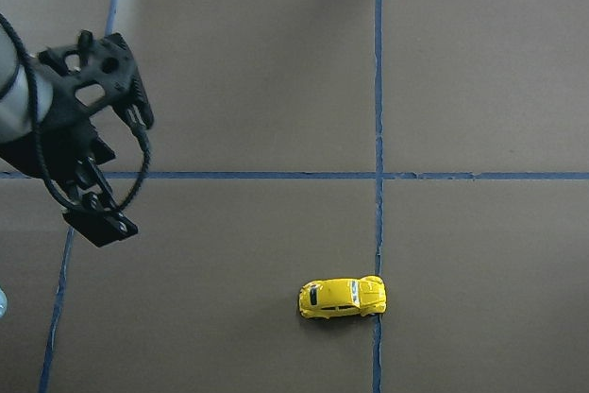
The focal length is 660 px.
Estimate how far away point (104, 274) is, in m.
0.845
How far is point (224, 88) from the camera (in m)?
0.942
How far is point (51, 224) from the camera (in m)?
0.865
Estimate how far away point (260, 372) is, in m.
0.802
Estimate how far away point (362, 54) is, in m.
0.974
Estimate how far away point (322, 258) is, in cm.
85.5
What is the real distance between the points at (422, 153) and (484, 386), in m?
0.327
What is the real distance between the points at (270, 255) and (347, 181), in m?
0.144
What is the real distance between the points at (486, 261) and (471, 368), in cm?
14.4
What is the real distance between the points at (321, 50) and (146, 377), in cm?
51.9
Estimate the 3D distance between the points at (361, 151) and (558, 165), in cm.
27.1
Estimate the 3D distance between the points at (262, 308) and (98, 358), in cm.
20.5
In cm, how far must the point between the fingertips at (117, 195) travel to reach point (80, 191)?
11.0
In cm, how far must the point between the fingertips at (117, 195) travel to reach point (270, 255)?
22.8
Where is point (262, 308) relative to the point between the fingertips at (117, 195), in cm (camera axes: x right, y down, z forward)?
11.8, 12.8, 15.3
